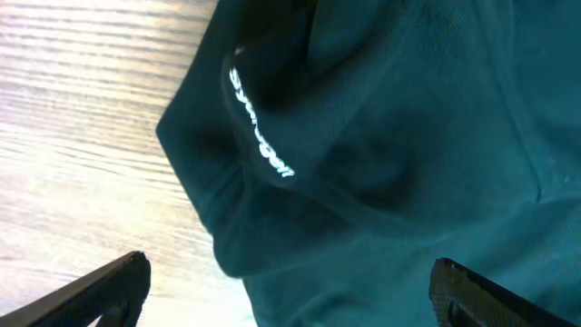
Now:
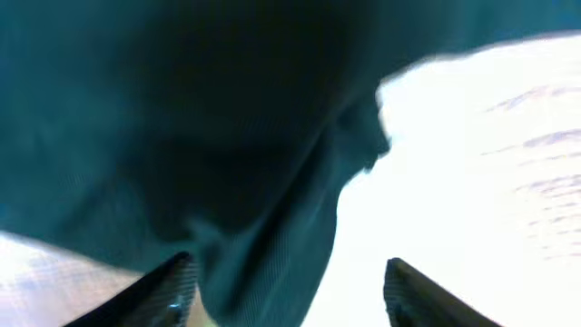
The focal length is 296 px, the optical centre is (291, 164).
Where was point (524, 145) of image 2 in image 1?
out of view
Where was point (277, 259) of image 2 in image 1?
out of view
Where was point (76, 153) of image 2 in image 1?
out of view
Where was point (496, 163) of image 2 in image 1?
out of view
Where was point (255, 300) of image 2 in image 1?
out of view
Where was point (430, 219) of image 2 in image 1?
out of view
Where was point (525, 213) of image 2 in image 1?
out of view
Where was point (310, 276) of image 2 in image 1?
out of view
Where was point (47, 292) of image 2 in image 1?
out of view
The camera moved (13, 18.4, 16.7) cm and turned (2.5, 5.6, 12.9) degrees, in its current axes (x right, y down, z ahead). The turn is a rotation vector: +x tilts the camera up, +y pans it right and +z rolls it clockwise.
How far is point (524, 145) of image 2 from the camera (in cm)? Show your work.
In image 1: out of view, so can't triangulate
Estimated depth: about 11.8 cm
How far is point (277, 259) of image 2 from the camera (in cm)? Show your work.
In image 1: out of view, so can't triangulate
Estimated depth: about 11.7 cm
